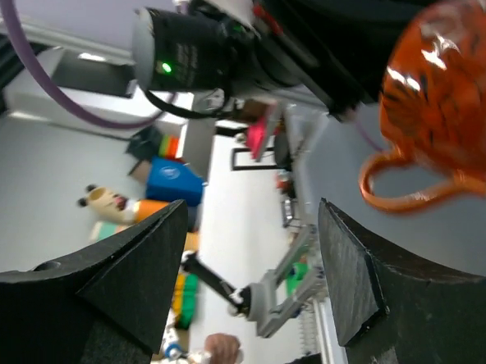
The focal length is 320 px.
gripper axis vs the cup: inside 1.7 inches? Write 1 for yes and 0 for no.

0

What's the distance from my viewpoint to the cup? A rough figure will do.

5 inches

